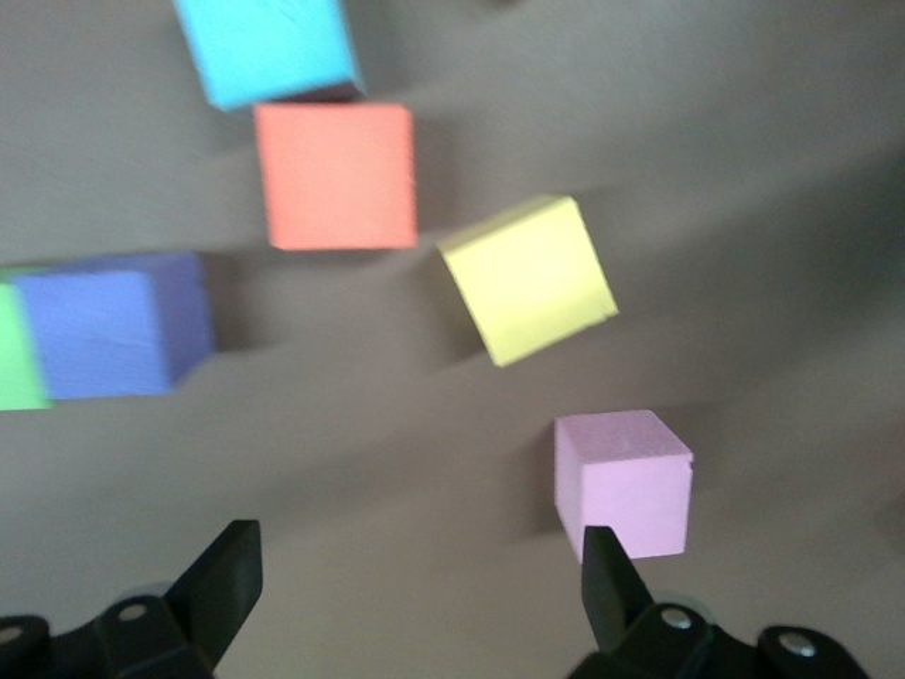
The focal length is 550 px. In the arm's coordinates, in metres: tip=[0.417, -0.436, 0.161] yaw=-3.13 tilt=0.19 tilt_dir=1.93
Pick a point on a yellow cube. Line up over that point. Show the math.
Yellow cube: at (526, 269)
Spot straight below the gripper: (420, 374)
Offset right in the picture: about 0.052 m
Offset up in the picture: about 0.069 m
Picture right, in the arm's axes = (cos(yaw), sin(yaw)) = (cos(-3.13), sin(-3.13)) = (-1.000, -0.012)
Picture up, in the arm's axes = (-sin(yaw), cos(yaw)) = (0.012, -1.000)
Move = offset right * picture right + offset up * picture up = 0.052 * (-1.000, -0.012) + 0.069 * (0.012, -1.000) = (-0.051, -0.070) m
New position = tip + move = (0.417, -0.436) + (-0.051, -0.070) = (0.366, -0.506) m
Length of the move = sqrt((-0.051)^2 + (-0.070)^2) = 0.087 m
Already lined up (within 0.02 m)? 0.087 >= 0.02, so no
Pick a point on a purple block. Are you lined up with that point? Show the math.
Purple block: at (120, 324)
Spot straight below the gripper: (420, 374)
Offset right in the picture: about -0.134 m
Offset up in the picture: about 0.050 m
Picture right, in the arm's axes = (cos(yaw), sin(yaw)) = (cos(-3.13), sin(-3.13)) = (-1.000, -0.012)
Picture up, in the arm's axes = (-sin(yaw), cos(yaw)) = (0.012, -1.000)
Move = offset right * picture right + offset up * picture up = -0.134 * (-1.000, -0.012) + 0.050 * (0.012, -1.000) = (0.135, -0.048) m
New position = tip + move = (0.417, -0.436) + (0.135, -0.048) = (0.552, -0.484) m
Length of the move = sqrt(0.135^2 + (-0.048)^2) = 0.143 m
Lined up (within 0.02 m)? 0.143 >= 0.02, so no
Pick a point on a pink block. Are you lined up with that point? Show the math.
Pink block: at (624, 467)
Spot straight below the gripper: (420, 374)
Offset right in the picture: about 0.107 m
Offset up in the picture: about -0.036 m
Picture right, in the arm's axes = (cos(yaw), sin(yaw)) = (cos(-3.13), sin(-3.13)) = (-1.000, -0.012)
Picture up, in the arm's axes = (-sin(yaw), cos(yaw)) = (0.012, -1.000)
Move = offset right * picture right + offset up * picture up = 0.107 * (-1.000, -0.012) + (-0.036) * (0.012, -1.000) = (-0.107, 0.035) m
New position = tip + move = (0.417, -0.436) + (-0.107, 0.035) = (0.310, -0.401) m
Length of the move = sqrt((-0.107)^2 + 0.035^2) = 0.113 m
Lined up (within 0.02 m)? 0.113 >= 0.02, so no
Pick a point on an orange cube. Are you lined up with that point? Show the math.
Orange cube: at (337, 161)
Spot straight below the gripper: (420, 374)
Offset right in the picture: about -0.032 m
Offset up in the picture: about 0.118 m
Picture right, in the arm's axes = (cos(yaw), sin(yaw)) = (cos(-3.13), sin(-3.13)) = (-1.000, -0.012)
Picture up, in the arm's axes = (-sin(yaw), cos(yaw)) = (0.012, -1.000)
Move = offset right * picture right + offset up * picture up = -0.032 * (-1.000, -0.012) + 0.118 * (0.012, -1.000) = (0.033, -0.118) m
New position = tip + move = (0.417, -0.436) + (0.033, -0.118) = (0.450, -0.554) m
Length of the move = sqrt(0.033^2 + (-0.118)^2) = 0.123 m
Lined up (within 0.02 m)? 0.123 >= 0.02, so no
